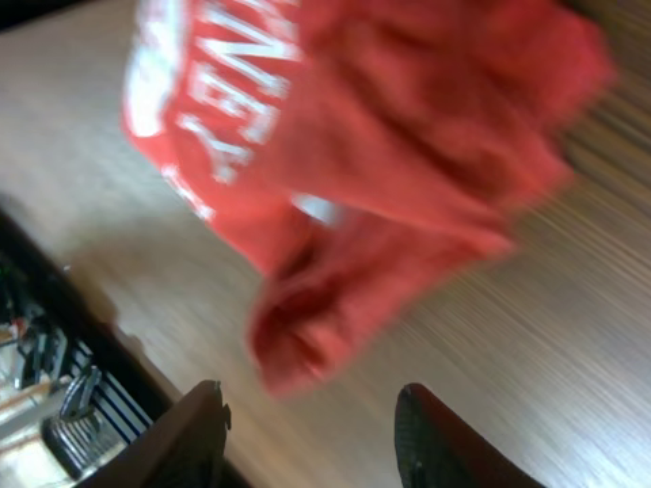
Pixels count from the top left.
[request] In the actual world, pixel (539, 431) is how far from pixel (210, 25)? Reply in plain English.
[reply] The straight-line distance between pixel (539, 431) and pixel (210, 25) is 259 mm.
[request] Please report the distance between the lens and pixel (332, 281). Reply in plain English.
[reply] The depth at pixel (332, 281) is 218 mm.
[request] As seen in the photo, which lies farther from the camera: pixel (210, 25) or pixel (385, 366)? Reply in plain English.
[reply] Of pixel (210, 25) and pixel (385, 366), the camera is farther from pixel (385, 366).
